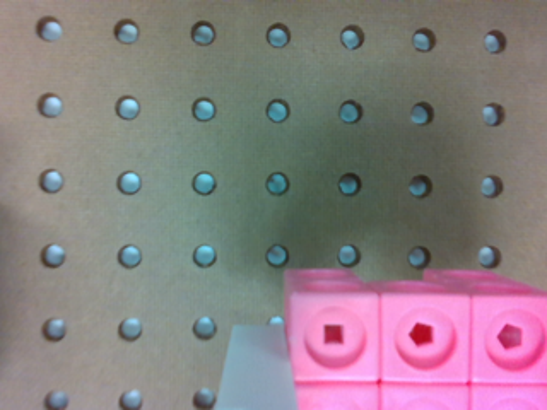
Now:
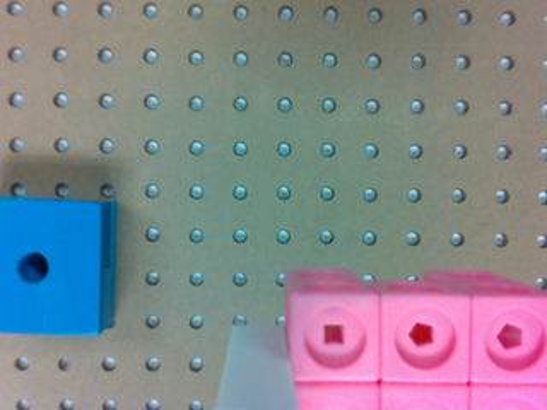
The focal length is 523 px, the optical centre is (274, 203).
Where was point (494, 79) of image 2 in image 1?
out of view
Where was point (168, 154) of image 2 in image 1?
[79, 118]
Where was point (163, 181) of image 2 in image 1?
[71, 165]
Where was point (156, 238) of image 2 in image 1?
[59, 262]
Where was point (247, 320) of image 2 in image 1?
[216, 398]
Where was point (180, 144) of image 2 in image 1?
[100, 100]
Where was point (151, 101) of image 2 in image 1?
[50, 28]
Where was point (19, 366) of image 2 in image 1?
out of view
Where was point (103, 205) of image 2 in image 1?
out of view
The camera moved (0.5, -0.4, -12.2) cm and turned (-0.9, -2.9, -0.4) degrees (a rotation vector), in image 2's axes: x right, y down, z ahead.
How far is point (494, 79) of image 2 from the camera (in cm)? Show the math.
Match in image 1: out of view, so can't triangulate
Depth by eye ≈ 30.3 cm
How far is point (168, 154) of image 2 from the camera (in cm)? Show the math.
Match in image 1: (79, 118)
Lens distortion: small
Corrected for the turn = (79, 118) rotated by (0.9, 2.9, 0.4) degrees = (109, 110)
Shift in x = 109 - 168 = -59 px
Pixels from centre = 109 - 274 = -165 px
Depth = (focal length * move right - pixels from centre * move ahead) / shift = (523 * 0.5 - (-165) * (-12.2)) / (-59) = (261.5 - 2013) / (-59) = -1751.5 / (-59) = 29.7 cm
